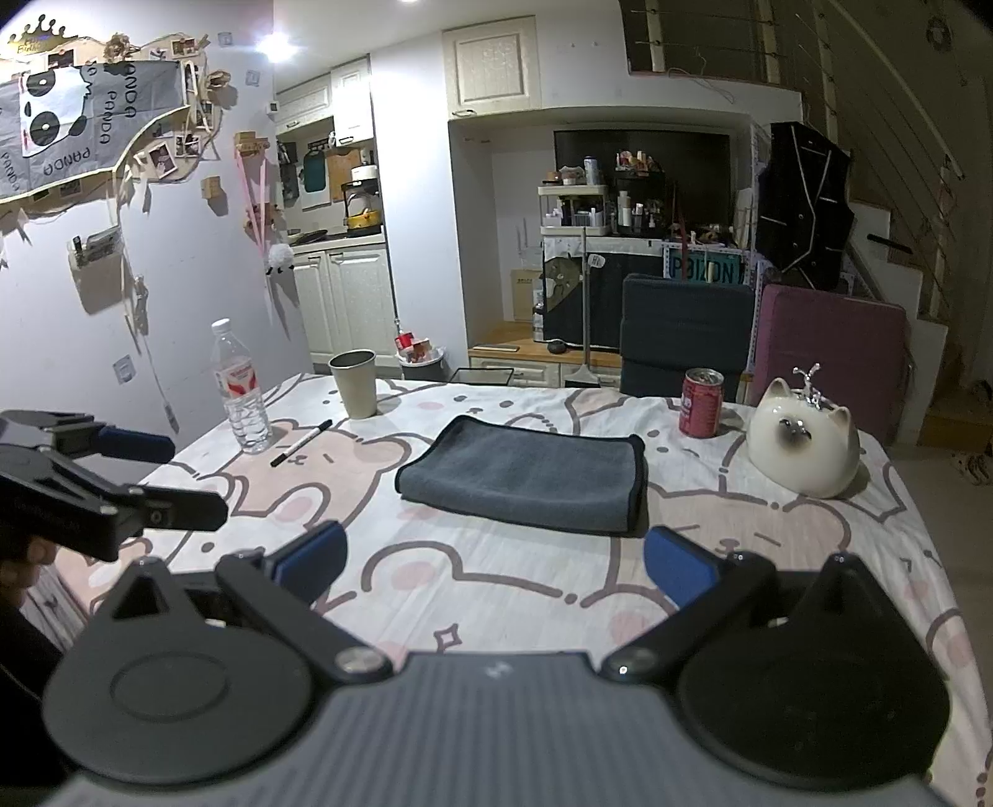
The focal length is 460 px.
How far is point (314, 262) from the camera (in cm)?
257.8
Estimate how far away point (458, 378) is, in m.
2.38
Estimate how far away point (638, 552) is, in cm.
46.1
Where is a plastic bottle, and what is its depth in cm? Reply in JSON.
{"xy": [236, 377], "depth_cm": 62.8}
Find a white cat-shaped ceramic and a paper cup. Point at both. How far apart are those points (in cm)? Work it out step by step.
White cat-shaped ceramic: pixel (801, 441), depth ~ 48.6 cm
Paper cup: pixel (353, 368), depth ~ 72.3 cm
Gap across the image ~ 62.4 cm
Depth gap = 72.3 - 48.6 = 23.7 cm
Distance = sqrt(gap across the image**2 + depth gap**2) = sqrt(62.4**2 + 23.7**2) = 66.7 cm
